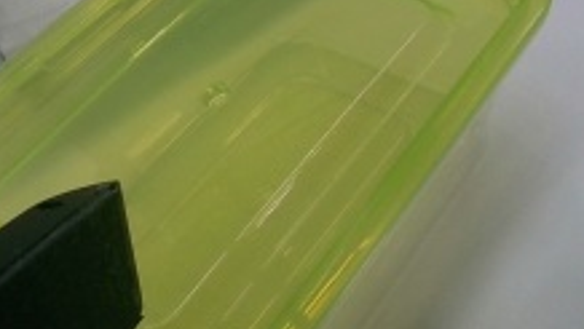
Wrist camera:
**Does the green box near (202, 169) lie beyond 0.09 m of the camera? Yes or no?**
yes

